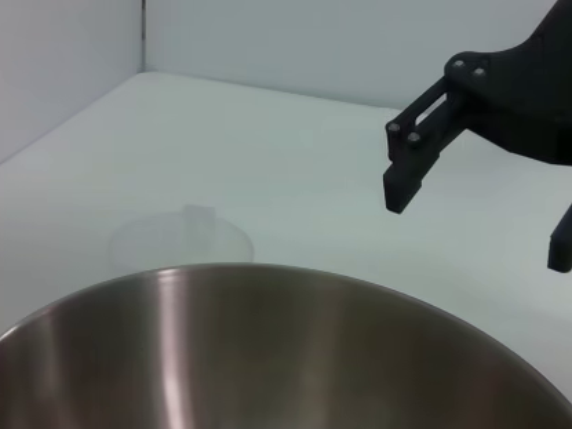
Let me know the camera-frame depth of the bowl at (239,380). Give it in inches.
14.9 in
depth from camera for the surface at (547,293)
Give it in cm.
54.1 cm
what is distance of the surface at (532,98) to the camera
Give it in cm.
34.4 cm
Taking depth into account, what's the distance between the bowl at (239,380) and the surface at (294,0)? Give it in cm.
50.0 cm
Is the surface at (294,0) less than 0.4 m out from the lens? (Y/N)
N
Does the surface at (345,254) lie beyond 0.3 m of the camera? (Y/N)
Y
